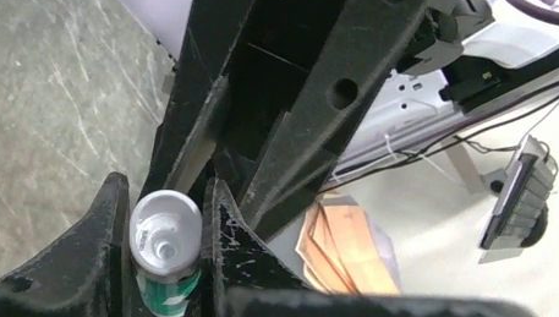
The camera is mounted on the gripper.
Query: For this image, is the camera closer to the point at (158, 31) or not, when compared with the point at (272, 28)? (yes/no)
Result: no
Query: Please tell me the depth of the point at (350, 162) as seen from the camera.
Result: 954 mm
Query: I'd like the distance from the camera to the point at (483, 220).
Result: 1215 mm
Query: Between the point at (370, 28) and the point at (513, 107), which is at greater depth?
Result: the point at (513, 107)
